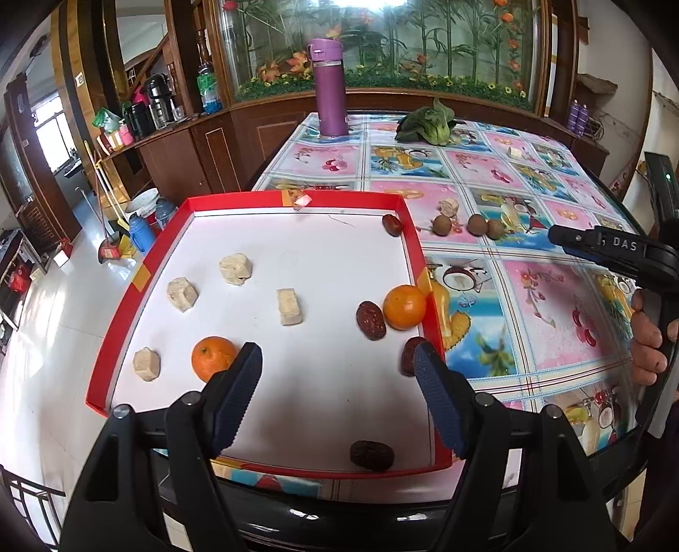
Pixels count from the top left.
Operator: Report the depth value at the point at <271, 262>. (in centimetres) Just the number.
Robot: 24.2
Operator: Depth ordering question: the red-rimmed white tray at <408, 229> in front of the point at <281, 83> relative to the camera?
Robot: yes
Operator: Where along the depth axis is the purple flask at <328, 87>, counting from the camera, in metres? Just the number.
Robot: 0.421
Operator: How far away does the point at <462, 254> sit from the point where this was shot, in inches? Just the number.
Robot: 9.9
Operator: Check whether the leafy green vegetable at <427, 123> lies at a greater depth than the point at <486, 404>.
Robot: yes
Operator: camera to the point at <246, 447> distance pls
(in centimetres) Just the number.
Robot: 13.7
